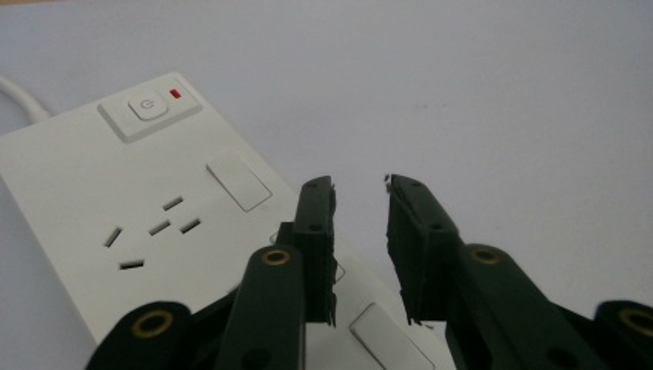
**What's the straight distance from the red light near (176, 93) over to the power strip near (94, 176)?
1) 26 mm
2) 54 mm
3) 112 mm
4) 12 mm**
2

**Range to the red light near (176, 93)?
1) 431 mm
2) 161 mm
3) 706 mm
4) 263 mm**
2

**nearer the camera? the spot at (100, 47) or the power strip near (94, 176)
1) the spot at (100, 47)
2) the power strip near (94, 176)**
2

